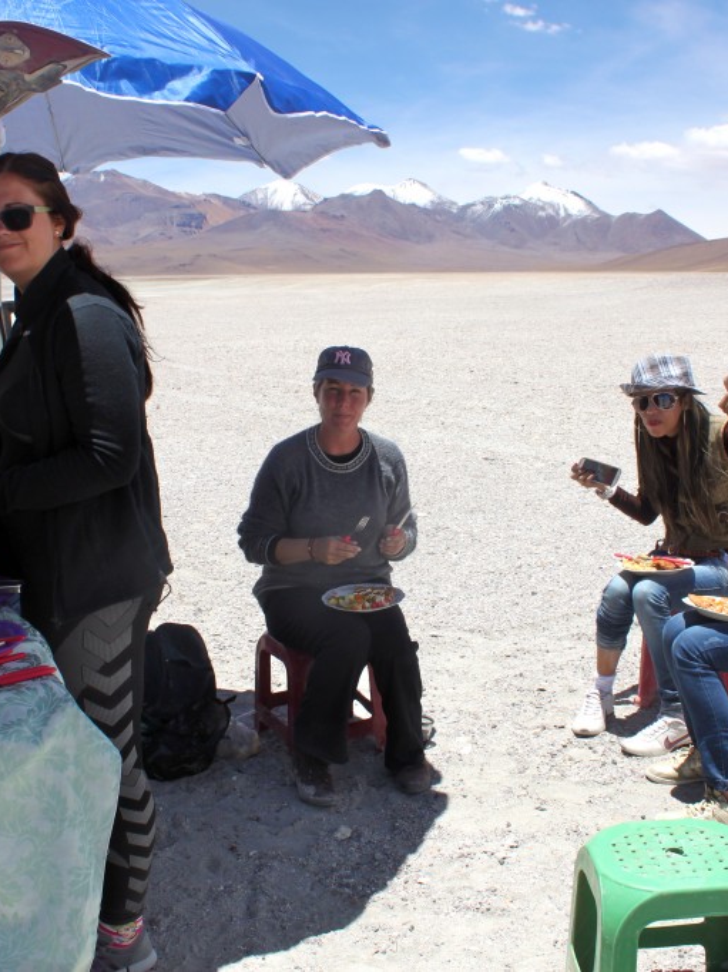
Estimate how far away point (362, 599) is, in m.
3.676
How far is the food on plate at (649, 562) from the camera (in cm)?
410.5
